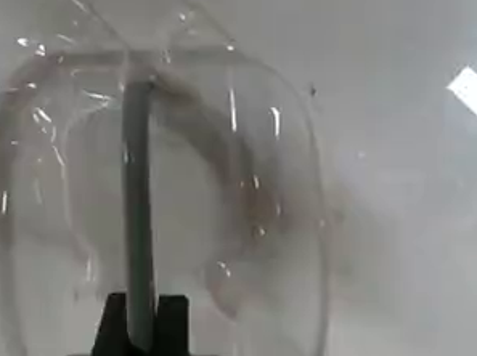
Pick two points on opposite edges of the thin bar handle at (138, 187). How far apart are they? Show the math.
Real size ≈ 7.1 cm
Edge pixels: (137, 348), (139, 77)
Size in pixels = √((139 - 137)² + (348 - 77)²) = 271 px
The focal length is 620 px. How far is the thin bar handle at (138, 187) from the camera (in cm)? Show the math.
Depth = focal length · real size / size in pixels = 620 · 7.1 / 271 = 16.2 cm
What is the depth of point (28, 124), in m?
0.181
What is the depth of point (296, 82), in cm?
16.9
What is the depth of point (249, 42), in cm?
17.0
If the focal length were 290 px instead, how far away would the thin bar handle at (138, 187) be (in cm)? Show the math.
Depth = focal length · real size / size in pixels = 290 · 7.1 / 271 = 7.6 cm
